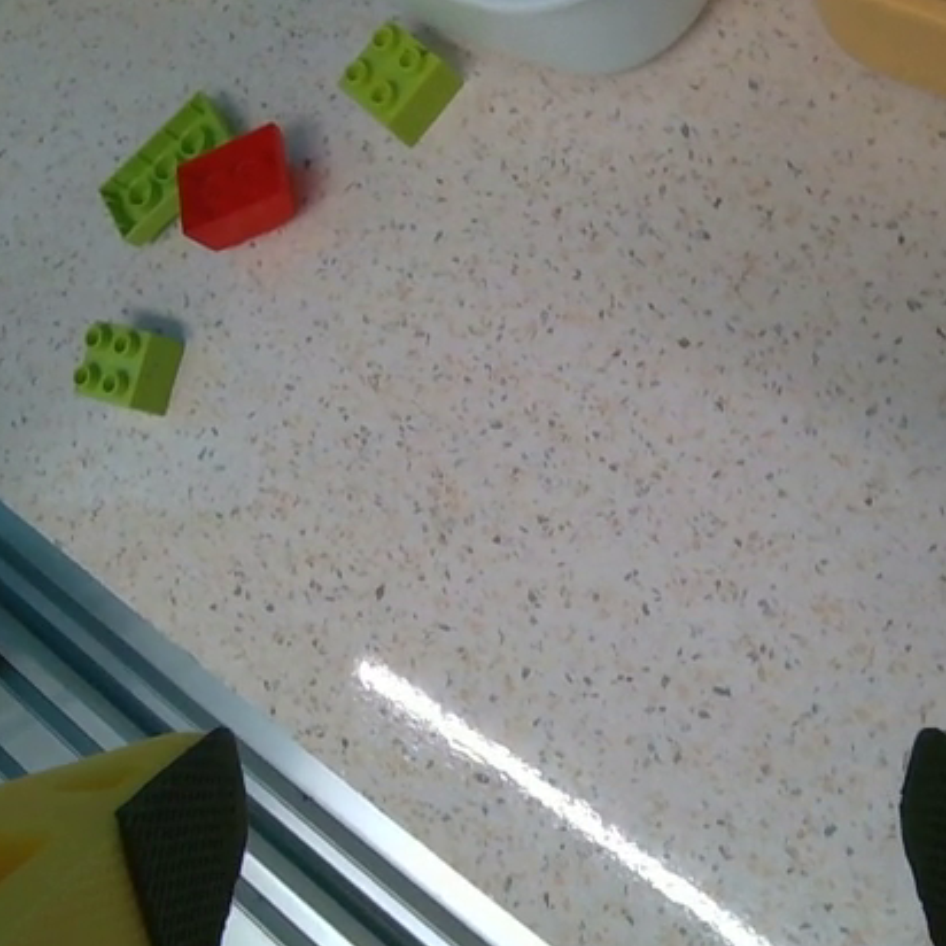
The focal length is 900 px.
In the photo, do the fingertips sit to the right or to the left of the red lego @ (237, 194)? right
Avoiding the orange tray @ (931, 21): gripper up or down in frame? down
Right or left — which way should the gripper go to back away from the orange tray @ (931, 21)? left
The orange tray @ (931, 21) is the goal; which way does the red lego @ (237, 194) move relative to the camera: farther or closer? closer
